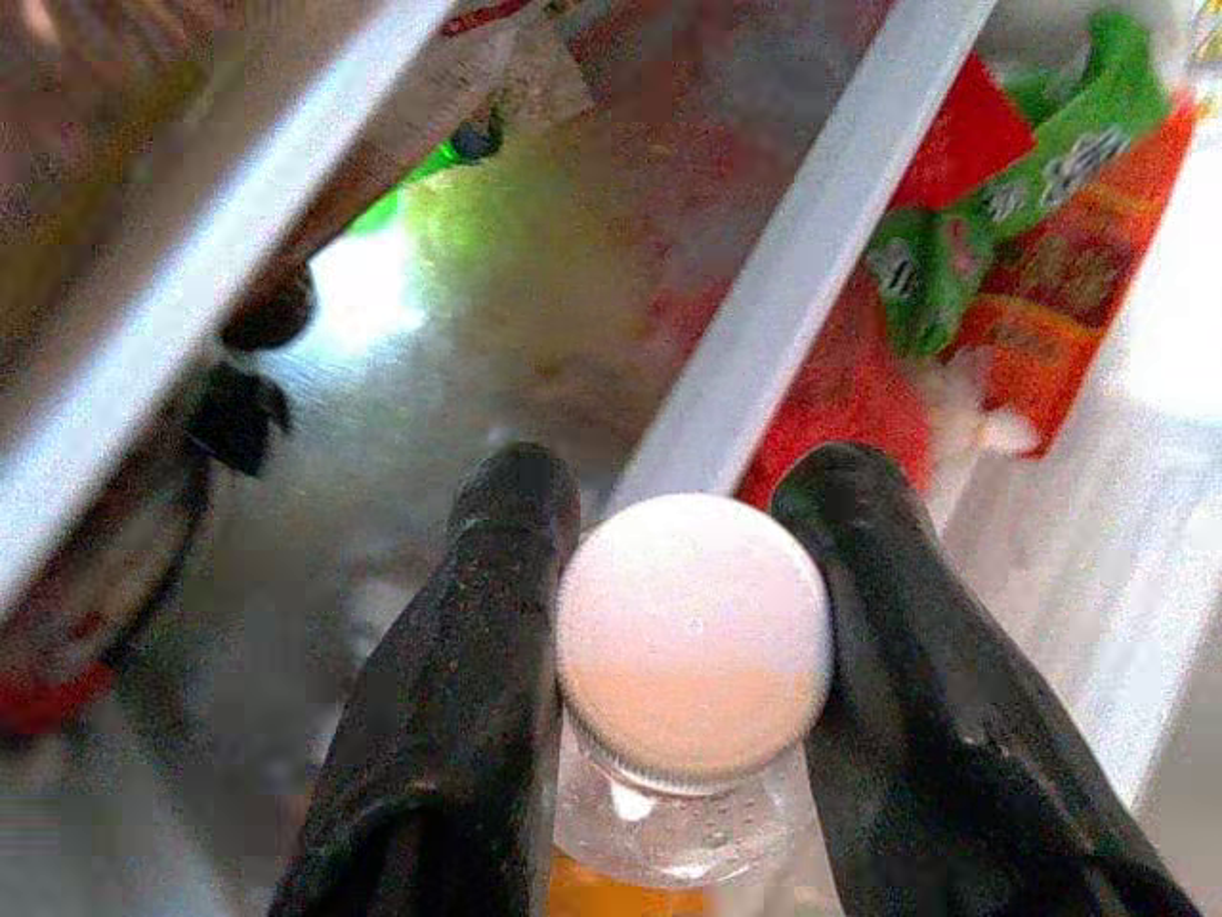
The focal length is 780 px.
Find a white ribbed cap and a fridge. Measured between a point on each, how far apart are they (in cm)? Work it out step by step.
White ribbed cap: pixel (694, 629), depth: about 7.4 cm
Fridge: pixel (434, 363), depth: about 37.8 cm
Gap in the image plane: about 11.3 cm
Depth gap = 37.8 - 7.4 = 30.4 cm
Distance = sqrt(gap in the image plane^2 + depth gap^2) = sqrt(11.3^2 + 30.4^2) = 32.4 cm
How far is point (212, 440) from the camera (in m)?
0.374
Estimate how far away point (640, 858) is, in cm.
9.8
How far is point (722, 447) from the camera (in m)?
0.238
